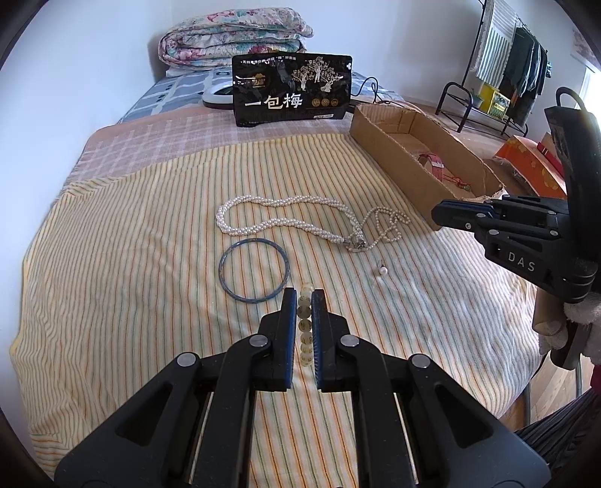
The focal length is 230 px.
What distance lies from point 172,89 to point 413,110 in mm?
823

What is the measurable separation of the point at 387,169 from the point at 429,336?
0.25 meters

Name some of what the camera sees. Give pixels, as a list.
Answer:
- pale beaded bracelet (305,323)
- blue bangle (254,269)
- clothes rack (503,71)
- twisted pearl necklace (286,218)

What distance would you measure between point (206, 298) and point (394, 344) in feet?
0.59

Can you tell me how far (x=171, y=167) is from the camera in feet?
1.00

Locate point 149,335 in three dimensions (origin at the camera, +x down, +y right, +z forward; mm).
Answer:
(91, -141, 166)

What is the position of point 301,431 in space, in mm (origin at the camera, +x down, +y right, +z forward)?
(153, -1, 136)

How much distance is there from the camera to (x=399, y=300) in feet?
0.70

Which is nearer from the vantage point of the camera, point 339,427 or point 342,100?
point 339,427

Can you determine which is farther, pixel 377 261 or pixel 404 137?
pixel 404 137

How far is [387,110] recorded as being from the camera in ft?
1.27

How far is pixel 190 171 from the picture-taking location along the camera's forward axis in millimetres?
301

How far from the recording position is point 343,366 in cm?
6.7

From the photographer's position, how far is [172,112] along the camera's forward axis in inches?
17.47

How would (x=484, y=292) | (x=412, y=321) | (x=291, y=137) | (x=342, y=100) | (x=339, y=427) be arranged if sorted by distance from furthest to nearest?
1. (x=342, y=100)
2. (x=291, y=137)
3. (x=484, y=292)
4. (x=412, y=321)
5. (x=339, y=427)

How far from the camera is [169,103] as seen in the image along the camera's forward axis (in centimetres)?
53.0

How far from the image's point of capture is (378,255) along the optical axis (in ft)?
0.80

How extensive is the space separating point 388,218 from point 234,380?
268 millimetres
